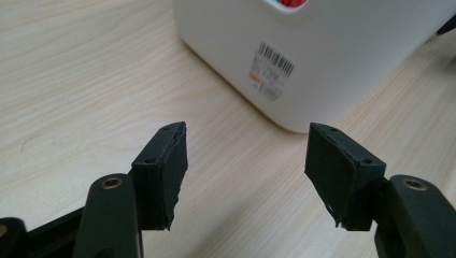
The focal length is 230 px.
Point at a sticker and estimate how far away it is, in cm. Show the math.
Pixel: (271, 69)
Edges: (253, 62), (285, 84)
Span in the image = sqrt((285 - 253)**2 + (84 - 62)**2) = 39 px
Actual span ~ 2.5 cm
Distance = focal length * actual span / span in the image = 230 * 2.5 / 39 = 14.7 cm
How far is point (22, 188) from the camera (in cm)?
13.5
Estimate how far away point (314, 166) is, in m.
0.097
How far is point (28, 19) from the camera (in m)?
0.207
